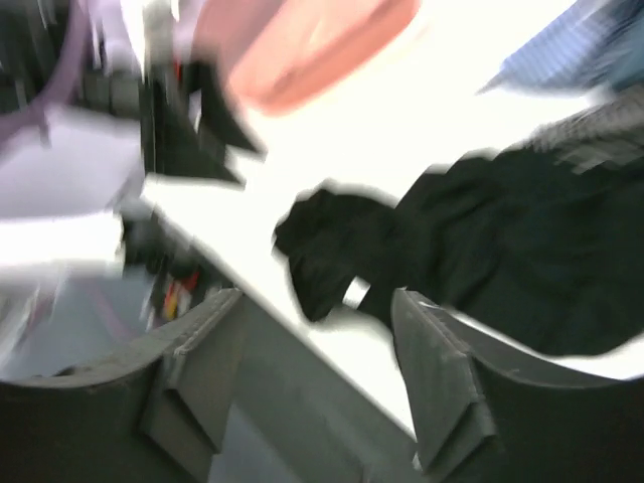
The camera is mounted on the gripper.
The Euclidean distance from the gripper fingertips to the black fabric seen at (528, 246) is 35.3 cm.
